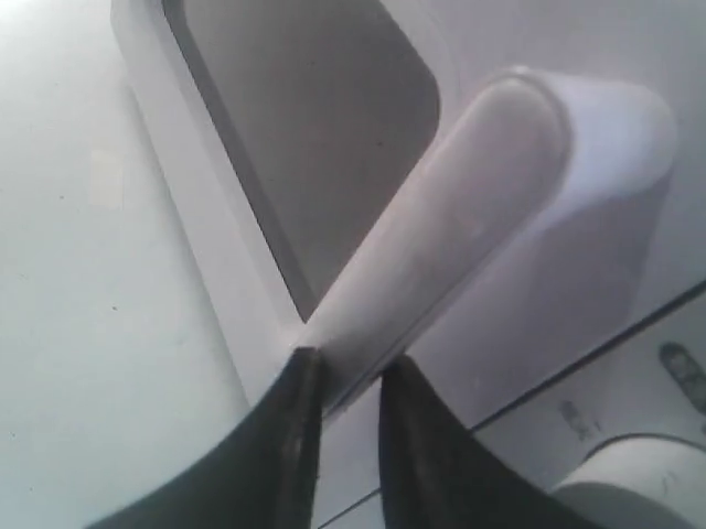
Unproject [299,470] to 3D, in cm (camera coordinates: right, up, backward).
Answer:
(-0.7, -3.1, -7.3)

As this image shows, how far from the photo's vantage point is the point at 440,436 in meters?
0.081

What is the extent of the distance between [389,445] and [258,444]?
27 mm

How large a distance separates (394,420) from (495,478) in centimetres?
2.4

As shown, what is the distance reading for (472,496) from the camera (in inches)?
2.59

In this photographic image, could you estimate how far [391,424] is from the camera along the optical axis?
94 mm

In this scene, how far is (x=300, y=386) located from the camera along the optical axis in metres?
0.094

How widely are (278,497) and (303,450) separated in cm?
1.5

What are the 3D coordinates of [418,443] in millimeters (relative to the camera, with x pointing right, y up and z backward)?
(10, -29, -79)

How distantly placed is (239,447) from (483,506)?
33 mm

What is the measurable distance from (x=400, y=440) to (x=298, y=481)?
0.80 inches

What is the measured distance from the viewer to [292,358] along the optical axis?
4.18 inches

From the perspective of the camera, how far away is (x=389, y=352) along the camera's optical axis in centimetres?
10.6

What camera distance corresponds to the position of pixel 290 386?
0.094m

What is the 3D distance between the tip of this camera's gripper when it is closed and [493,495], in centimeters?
5.7

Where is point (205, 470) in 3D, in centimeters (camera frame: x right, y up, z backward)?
(-1.9, -2.9, -7.0)

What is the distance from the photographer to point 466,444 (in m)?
0.080

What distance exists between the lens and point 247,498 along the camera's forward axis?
63 mm

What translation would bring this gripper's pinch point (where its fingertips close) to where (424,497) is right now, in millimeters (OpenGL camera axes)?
(9, 1, 55)
